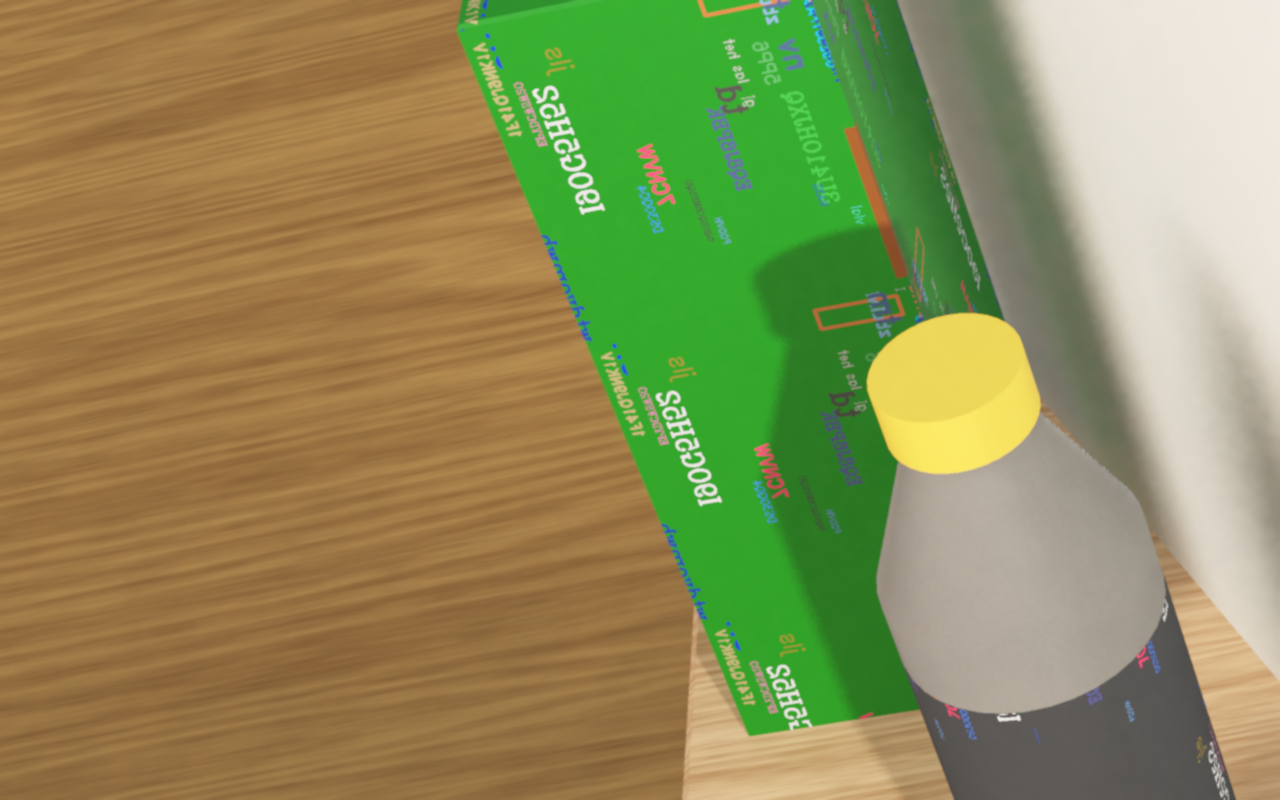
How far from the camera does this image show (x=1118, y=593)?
85.2cm

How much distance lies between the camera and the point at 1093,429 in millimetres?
1037

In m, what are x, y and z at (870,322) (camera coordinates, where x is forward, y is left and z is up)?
(0.934, -0.048, 0.016)

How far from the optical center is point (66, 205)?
8.354ft

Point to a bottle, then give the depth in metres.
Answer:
(1027, 588), 0.845 metres

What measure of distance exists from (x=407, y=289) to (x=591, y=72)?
1.495 meters

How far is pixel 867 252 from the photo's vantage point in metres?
0.922

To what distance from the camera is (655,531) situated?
7.151ft

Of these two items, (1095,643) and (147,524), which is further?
(147,524)

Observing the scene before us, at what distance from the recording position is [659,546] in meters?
2.171

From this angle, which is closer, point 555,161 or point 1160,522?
point 555,161

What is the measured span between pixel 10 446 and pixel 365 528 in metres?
0.246

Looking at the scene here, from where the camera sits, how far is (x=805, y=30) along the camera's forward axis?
88.6cm

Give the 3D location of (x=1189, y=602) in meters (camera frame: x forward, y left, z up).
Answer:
(1.009, -0.123, -0.045)

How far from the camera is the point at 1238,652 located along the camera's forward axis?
3.255ft

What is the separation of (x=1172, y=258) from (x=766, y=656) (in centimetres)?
16.0

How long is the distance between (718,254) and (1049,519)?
114 mm

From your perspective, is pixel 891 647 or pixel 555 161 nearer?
pixel 555 161
